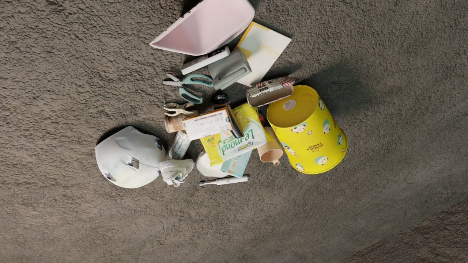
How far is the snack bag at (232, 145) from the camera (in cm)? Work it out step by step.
Opposite edges: (203, 147), (260, 121)
Actual size across the line of sight ≈ 22.0 cm
Size in pixels = √((260 - 203)² + (147 - 121)²) = 63 px
Focal length ≈ 340 px
Depth = focal length × actual size / size in pixels = 340 × 22.0 / 63 = 118.7 cm
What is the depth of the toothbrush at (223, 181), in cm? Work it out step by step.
Opposite edges: (198, 184), (248, 178)
Actual size across the line of sight ≈ 22.2 cm
Size in pixels = √((248 - 198)² + (184 - 178)²) = 50 px
Depth = focal length × actual size / size in pixels = 340 × 22.2 / 50 = 151.0 cm
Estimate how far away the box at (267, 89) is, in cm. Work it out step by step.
Opposite edges: (246, 98), (294, 82)
Actual size across the line of sight ≈ 16.5 cm
Size in pixels = √((294 - 246)² + (98 - 82)²) = 51 px
Depth = focal length × actual size / size in pixels = 340 × 16.5 / 51 = 110.0 cm
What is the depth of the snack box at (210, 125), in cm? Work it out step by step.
Opposite edges: (185, 130), (229, 117)
Actual size across the line of sight ≈ 14.9 cm
Size in pixels = √((229 - 185)² + (130 - 117)²) = 46 px
Depth = focal length × actual size / size in pixels = 340 × 14.9 / 46 = 110.1 cm
